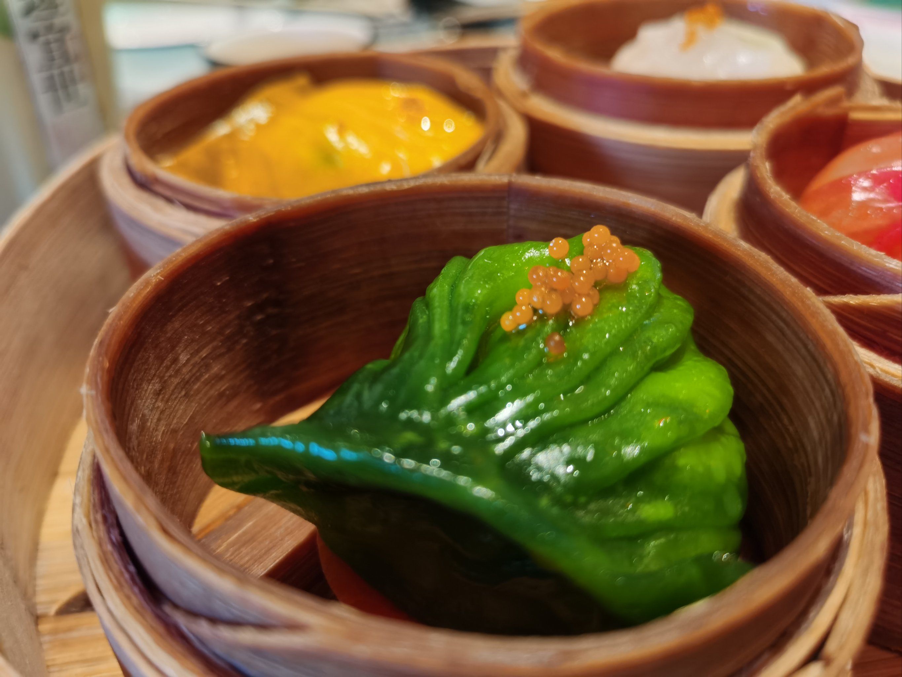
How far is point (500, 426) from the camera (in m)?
0.081
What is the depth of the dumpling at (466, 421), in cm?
9.8
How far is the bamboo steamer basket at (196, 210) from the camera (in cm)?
17.9
